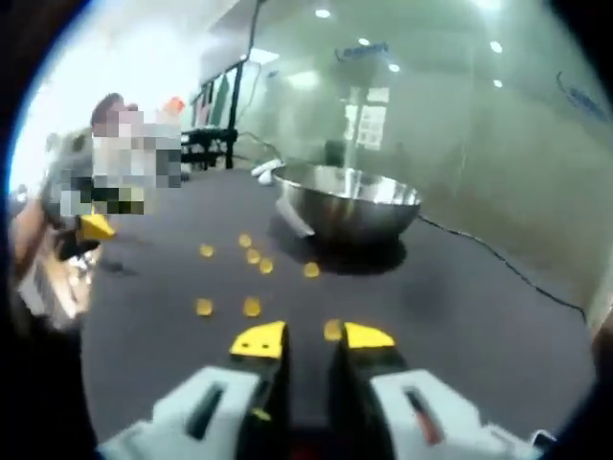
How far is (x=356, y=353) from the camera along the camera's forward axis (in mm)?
75

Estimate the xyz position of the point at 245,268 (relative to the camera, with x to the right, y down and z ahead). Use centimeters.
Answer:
(-7.3, 3.9, 20.5)

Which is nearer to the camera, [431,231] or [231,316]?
[231,316]

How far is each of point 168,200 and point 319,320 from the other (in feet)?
1.331

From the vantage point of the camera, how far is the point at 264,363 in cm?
6.6

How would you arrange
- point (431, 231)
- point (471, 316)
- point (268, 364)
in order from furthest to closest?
point (431, 231) → point (471, 316) → point (268, 364)

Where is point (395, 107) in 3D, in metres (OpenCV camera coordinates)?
(0.255, -0.391, 0.511)

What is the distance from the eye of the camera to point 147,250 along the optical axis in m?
0.192

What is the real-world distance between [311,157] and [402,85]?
496 mm

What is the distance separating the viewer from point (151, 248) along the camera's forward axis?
0.653ft

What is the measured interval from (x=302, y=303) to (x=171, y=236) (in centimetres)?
20.8

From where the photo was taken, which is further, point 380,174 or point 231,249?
point 380,174

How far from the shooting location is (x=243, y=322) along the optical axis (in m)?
0.142

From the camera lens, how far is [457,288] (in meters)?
0.213

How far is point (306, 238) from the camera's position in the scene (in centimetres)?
28.8

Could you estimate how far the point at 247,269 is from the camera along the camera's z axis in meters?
0.204

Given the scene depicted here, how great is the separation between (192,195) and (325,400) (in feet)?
1.533
